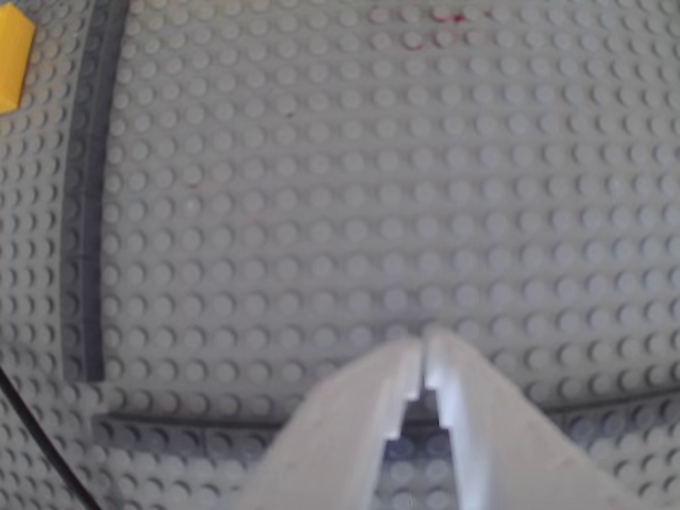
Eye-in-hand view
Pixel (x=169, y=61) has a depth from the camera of 17cm.
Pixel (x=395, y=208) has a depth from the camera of 15cm.
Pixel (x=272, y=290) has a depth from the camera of 15cm.
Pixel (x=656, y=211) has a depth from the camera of 14cm.
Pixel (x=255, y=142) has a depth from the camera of 16cm.
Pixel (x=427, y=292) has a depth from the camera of 14cm.
